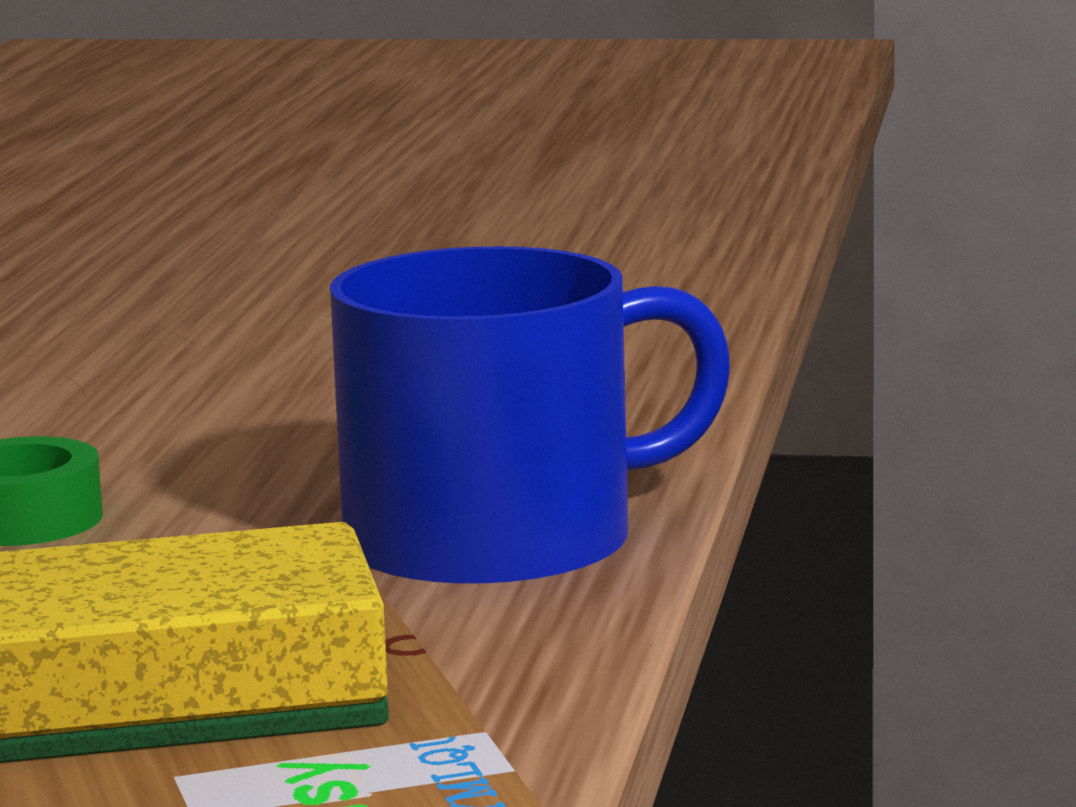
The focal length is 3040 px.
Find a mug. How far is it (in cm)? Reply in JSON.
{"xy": [498, 408], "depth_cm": 84.0}
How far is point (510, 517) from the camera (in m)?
0.849
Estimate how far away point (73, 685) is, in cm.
73.5
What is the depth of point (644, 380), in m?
1.045
